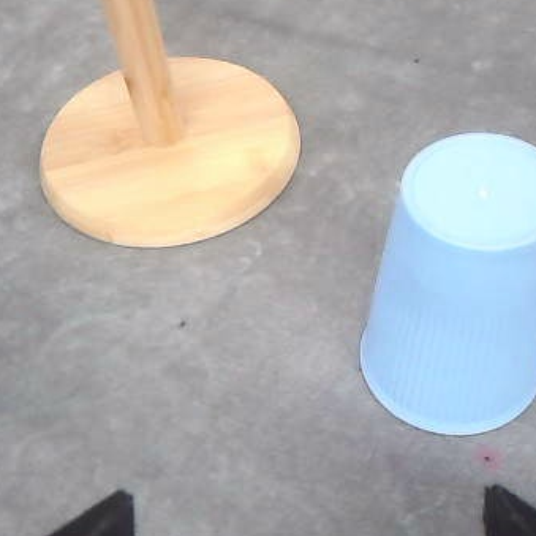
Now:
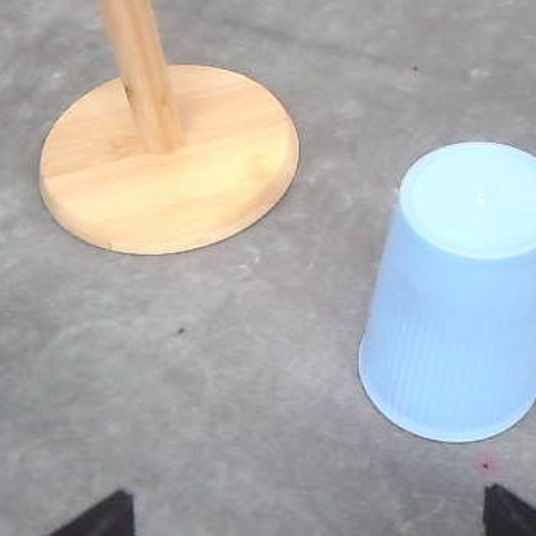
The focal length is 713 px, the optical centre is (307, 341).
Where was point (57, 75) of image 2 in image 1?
[58, 67]
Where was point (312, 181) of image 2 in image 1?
[313, 173]
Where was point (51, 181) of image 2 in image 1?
[52, 174]
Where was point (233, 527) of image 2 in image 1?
[234, 520]
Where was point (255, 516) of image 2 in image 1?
[256, 509]
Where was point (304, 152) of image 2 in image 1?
[305, 144]
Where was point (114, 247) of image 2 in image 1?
[115, 240]
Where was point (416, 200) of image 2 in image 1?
[418, 191]
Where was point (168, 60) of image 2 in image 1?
[169, 53]
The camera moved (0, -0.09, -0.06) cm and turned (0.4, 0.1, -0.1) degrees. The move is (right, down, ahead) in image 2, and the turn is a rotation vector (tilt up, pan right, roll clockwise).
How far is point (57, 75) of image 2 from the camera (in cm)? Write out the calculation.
In image 1: (58, 67)
Lens distortion: small
Without the rotation = (58, 67) rotated by (-0.4, -0.1, 0.1) degrees = (58, 72)
Disparity in y = 72 - 75 = -3 px, too small to triangulate
Estimated depth ≈ 47.8 cm
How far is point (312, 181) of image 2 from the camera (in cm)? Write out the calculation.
In image 1: (313, 173)
Lens distortion: small
Without the rotation = (313, 173) rotated by (-0.4, -0.1, 0.1) degrees = (312, 178)
Disparity in y = 178 - 181 = -3 px, too small to triangulate
Estimated depth ≈ 40.9 cm
